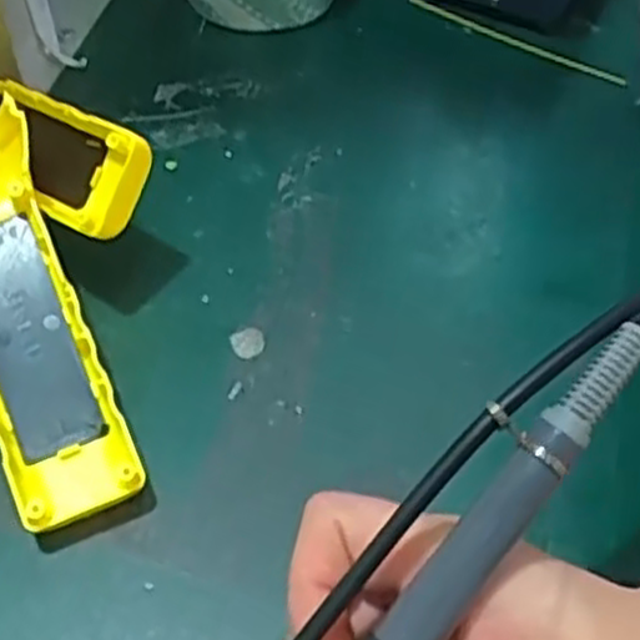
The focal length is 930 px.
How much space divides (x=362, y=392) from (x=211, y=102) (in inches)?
7.49

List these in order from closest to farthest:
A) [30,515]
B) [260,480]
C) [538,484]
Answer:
[538,484] < [30,515] < [260,480]

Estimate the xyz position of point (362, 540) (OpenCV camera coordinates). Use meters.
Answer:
(0.010, 0.055, 0.234)

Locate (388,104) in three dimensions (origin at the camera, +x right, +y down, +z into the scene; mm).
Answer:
(35, -111, 477)

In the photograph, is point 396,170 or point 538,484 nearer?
point 538,484

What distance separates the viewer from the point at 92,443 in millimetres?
331

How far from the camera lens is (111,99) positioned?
0.47m

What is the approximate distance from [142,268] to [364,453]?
0.416ft

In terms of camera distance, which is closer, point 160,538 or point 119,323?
point 160,538

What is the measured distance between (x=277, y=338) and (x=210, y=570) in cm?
9.8

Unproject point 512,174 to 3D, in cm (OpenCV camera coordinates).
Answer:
(9.3, -7.1, 45.2)

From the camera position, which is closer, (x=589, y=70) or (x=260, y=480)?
(x=260, y=480)

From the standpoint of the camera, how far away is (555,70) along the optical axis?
50.3cm

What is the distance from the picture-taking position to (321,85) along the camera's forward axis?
1.598ft

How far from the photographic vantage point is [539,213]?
0.43 meters

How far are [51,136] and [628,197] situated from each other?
0.27m

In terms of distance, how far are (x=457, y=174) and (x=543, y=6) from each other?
132 mm

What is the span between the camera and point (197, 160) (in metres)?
0.44

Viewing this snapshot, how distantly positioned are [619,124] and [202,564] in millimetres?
310

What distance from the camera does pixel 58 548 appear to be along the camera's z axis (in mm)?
318

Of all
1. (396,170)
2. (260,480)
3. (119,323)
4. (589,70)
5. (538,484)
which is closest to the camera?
(538,484)

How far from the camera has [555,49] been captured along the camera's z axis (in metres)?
0.51

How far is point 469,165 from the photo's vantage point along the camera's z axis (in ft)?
1.48
